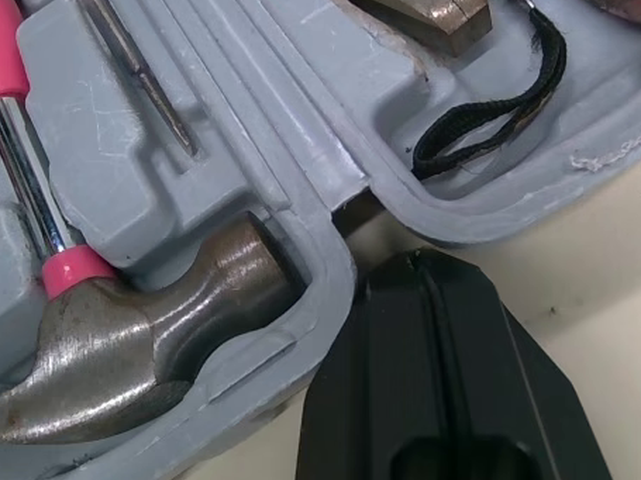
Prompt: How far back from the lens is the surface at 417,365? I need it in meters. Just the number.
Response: 0.065

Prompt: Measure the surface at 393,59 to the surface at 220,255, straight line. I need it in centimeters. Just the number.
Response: 4.5

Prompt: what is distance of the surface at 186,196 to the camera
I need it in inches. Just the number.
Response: 4.2

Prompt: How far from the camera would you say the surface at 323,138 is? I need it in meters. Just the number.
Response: 0.093

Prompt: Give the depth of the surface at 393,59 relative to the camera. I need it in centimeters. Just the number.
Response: 9.4

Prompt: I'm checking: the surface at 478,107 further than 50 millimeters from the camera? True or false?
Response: true

